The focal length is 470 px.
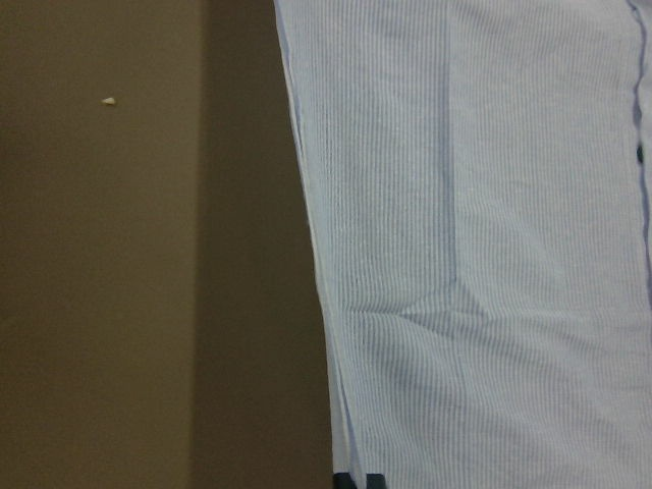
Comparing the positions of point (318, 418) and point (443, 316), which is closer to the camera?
point (318, 418)

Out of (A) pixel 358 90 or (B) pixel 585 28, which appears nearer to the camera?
(A) pixel 358 90

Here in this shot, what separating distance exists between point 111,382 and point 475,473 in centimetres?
17.5

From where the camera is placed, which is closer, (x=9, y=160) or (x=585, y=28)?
(x=9, y=160)

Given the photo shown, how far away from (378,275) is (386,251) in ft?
0.05

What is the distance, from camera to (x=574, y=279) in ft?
0.88

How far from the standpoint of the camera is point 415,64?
0.880 feet

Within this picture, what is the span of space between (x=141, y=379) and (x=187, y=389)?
0.02 m

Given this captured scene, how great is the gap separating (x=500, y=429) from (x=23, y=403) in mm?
217

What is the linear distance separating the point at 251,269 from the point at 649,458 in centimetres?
23.8

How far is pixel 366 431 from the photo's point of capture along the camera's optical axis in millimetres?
223

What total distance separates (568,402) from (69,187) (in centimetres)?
27.0

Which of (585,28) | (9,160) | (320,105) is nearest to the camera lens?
(9,160)

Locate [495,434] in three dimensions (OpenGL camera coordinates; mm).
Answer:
(84, -93, -235)

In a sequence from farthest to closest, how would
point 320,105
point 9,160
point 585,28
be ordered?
point 585,28 → point 320,105 → point 9,160

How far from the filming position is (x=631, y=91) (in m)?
0.30

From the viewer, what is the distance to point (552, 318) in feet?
0.85

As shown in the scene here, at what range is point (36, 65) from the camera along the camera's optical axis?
0.22 meters

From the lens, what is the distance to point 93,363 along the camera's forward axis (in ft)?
0.67

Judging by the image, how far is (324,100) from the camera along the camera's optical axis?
252 millimetres

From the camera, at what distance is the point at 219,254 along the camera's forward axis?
225 millimetres

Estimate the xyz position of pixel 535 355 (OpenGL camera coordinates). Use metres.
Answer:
(0.111, -0.057, -0.251)

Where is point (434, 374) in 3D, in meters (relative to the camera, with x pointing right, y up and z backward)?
(0.053, -0.063, -0.234)
